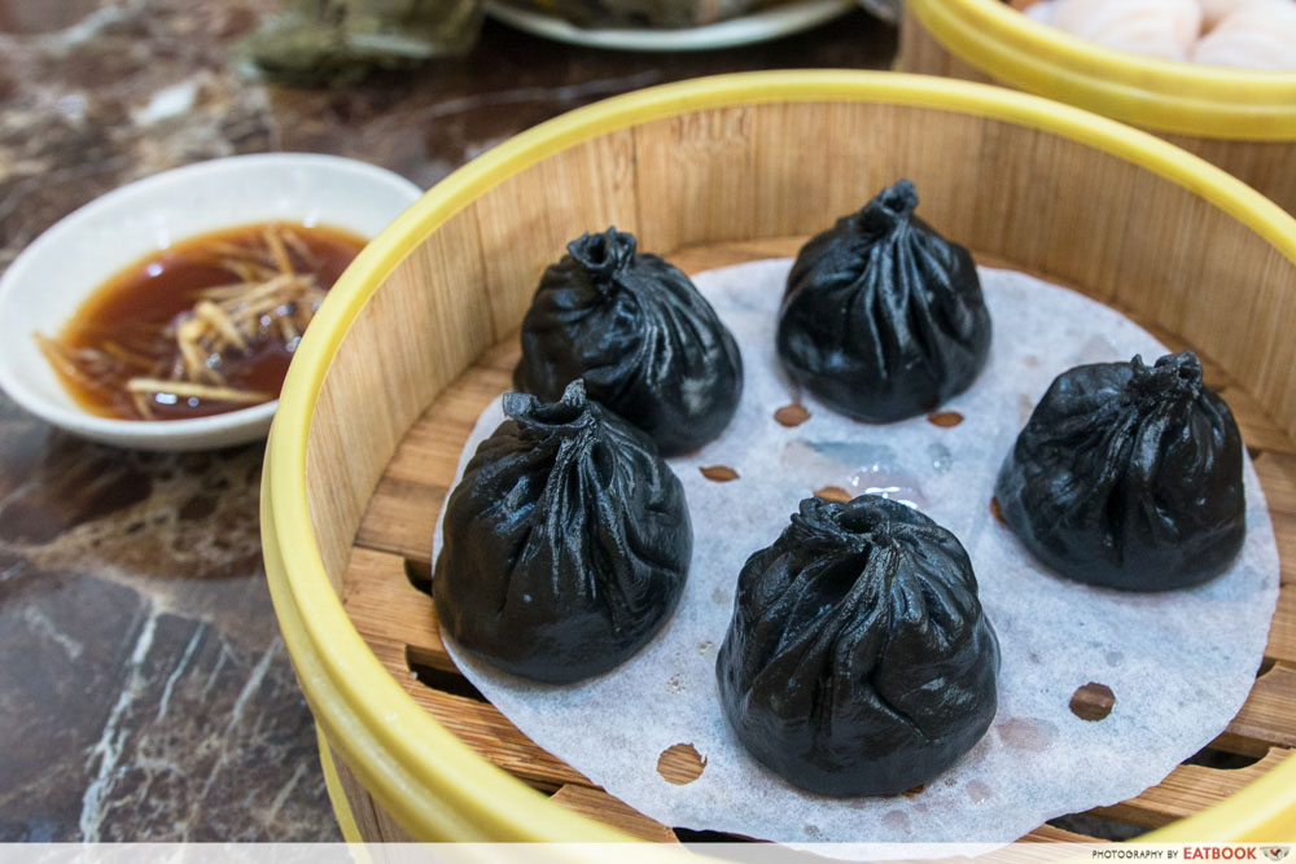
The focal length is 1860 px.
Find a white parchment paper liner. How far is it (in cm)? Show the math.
Position in the image: (1024, 602)
Edges: (447, 641), (1277, 577)
Apparent size = sqrt((1277 - 447)**2 + (641 - 577)**2) = 832 px
Real size ~ 14.4 cm
Distance = focal length * real size / apparent size = 1860 * 14.4 / 832 = 32.2 cm
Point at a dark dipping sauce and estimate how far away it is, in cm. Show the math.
Position in the image: (175, 297)
Edges: (64, 385), (364, 242)
Apparent size = sqrt((364 - 64)**2 + (385 - 242)**2) = 332 px
Real size ~ 7.8 cm
Distance = focal length * real size / apparent size = 1860 * 7.8 / 332 = 43.7 cm
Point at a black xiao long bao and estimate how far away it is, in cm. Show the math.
Position in the image: (858, 650)
Edges: (853, 793), (866, 495)
Apparent size = sqrt((866 - 853)**2 + (793 - 495)**2) = 298 px
Real size ~ 4.7 cm
Distance = focal length * real size / apparent size = 1860 * 4.7 / 298 = 29.3 cm
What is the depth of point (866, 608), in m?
0.292
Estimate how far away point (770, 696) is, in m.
0.296
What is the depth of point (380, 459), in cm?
35.7
